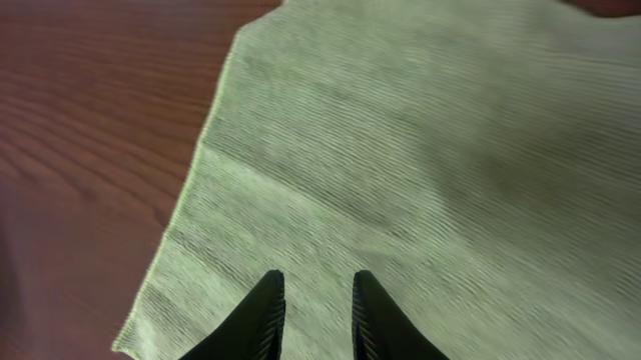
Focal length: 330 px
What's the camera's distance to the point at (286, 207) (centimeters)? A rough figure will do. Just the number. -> 19
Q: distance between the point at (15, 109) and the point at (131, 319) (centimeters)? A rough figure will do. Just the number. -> 24
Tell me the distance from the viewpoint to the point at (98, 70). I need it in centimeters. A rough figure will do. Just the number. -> 26
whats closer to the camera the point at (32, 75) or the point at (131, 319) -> point at (131, 319)
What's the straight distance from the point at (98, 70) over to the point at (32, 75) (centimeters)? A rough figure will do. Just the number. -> 9
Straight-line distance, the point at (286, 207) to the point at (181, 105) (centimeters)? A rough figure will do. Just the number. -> 11
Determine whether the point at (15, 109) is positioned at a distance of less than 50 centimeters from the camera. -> yes
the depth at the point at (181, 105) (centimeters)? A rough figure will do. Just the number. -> 23
